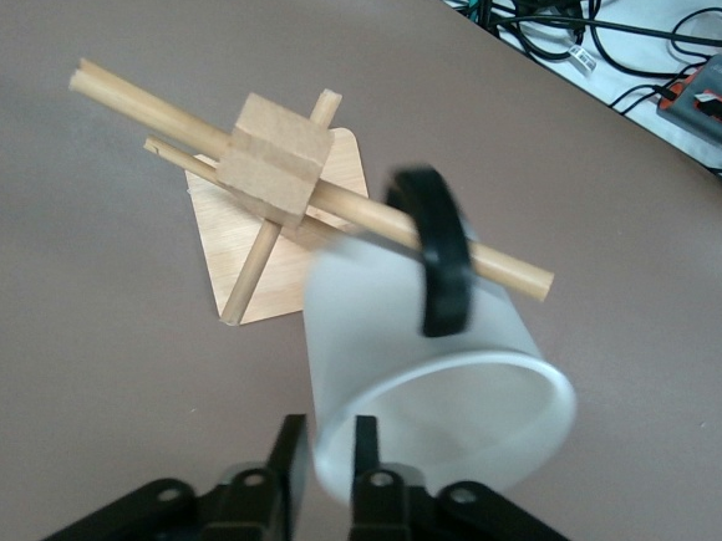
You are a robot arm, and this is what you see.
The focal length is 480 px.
Prompt: Find the depth of the rack at 281,162. Report lengths in cm. Round it.
Response: 13 centimetres.

Prompt: Estimate the distance between the camera and the surface at 535,49. Report lengths in cm. Round it.
Response: 49 centimetres.

Prompt: For this image, determine the depth of the surface at 647,484. Report lengths in cm. Round it.
Response: 53 centimetres.

